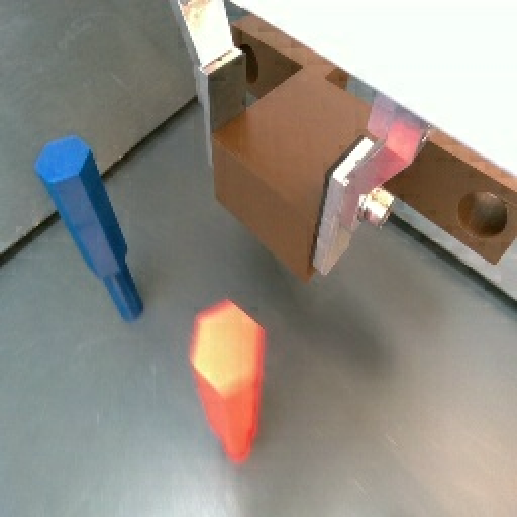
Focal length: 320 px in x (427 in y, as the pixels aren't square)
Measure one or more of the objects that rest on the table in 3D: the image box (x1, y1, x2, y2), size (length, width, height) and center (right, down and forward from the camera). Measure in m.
1. red hexagonal peg: [190, 301, 265, 462]; [0.023, 0.021, 0.101]; [-0.012, 0.049, 0.138] m
2. blue hexagonal peg: [34, 135, 143, 321]; [0.022, 0.019, 0.100]; [-0.084, -0.002, 0.173] m

